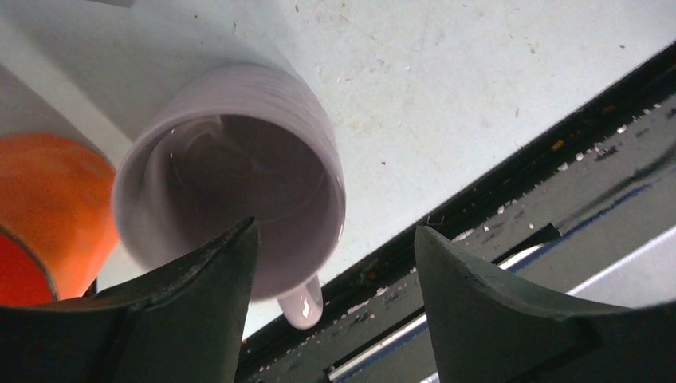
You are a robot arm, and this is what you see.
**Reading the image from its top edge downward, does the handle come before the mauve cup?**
No.

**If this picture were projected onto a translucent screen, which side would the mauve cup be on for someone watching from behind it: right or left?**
Right.

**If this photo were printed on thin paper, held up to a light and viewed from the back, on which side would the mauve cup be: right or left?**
Right.

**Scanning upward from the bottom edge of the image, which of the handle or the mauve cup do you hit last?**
The mauve cup.

